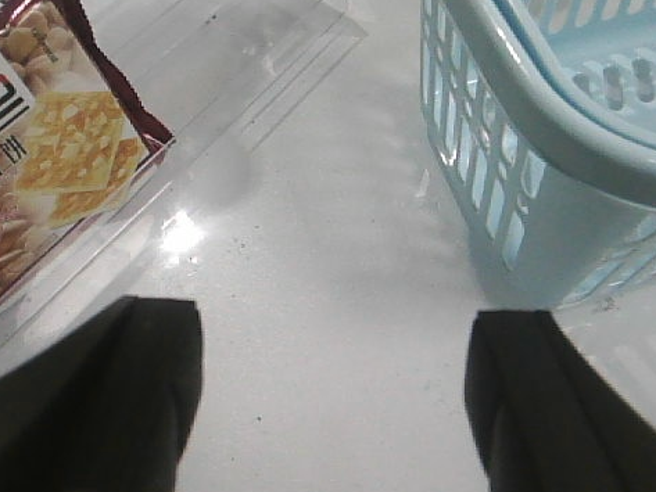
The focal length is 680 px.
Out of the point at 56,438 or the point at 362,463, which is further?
the point at 362,463

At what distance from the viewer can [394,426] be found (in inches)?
13.61

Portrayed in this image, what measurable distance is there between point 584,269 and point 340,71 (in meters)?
0.23

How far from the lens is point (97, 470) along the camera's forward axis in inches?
3.08

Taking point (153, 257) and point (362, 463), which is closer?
point (362, 463)

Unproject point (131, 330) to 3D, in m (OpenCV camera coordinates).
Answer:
(-0.030, 0.013, 0.105)

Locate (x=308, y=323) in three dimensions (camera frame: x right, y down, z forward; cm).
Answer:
(-1.0, 4.2, 37.2)

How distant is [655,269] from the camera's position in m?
0.34

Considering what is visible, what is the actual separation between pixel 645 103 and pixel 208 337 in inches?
12.06

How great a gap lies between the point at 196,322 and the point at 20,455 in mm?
41

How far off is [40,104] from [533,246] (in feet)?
0.80

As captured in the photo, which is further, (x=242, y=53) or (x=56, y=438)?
(x=242, y=53)

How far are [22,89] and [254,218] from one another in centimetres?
14.2

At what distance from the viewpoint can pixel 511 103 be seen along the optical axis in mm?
220

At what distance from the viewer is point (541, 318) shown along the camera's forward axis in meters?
0.11

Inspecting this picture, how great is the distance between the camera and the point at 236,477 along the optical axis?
336mm

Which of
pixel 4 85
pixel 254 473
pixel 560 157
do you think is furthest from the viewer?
pixel 254 473

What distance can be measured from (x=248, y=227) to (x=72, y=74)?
4.99 inches

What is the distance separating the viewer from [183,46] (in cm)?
46.9

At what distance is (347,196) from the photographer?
0.41 m

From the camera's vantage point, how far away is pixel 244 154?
1.394 feet

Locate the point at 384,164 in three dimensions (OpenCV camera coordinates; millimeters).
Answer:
(35, -51, 419)

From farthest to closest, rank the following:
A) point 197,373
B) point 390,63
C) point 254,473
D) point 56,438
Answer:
point 390,63
point 254,473
point 197,373
point 56,438
